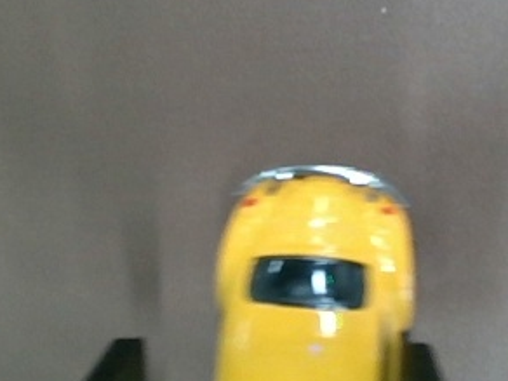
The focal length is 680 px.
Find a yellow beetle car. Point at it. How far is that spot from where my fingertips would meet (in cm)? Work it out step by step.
Where the fingertips would meet: at (274, 374), depth ≈ 16.4 cm
Yellow beetle car: at (317, 261), depth ≈ 14.4 cm
Ahead = object depth - fingertip depth = 14.4 - 16.4 = -2.0 cm
Right of the fingertips ≈ 1.0 cm
Down from the fingertips ≈ -3.2 cm
Straight-line distance = √(ahead² + right² + down²) = √((-2.0)² + 1.0² + (-3.2)²) = 3.9 cm
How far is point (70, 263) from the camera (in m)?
0.18
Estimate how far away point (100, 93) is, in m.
0.18
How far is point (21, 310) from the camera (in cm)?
18.3
